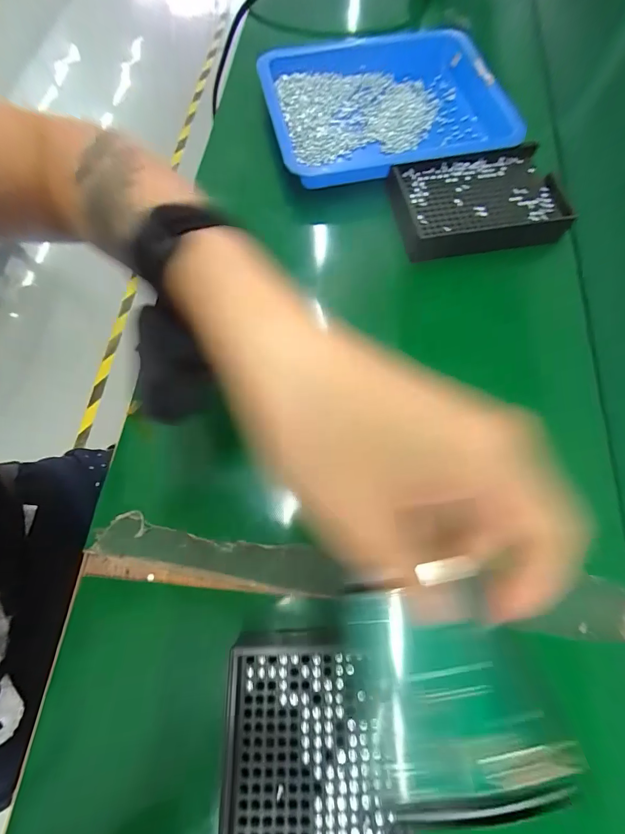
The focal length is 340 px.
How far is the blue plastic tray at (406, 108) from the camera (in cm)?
33.0
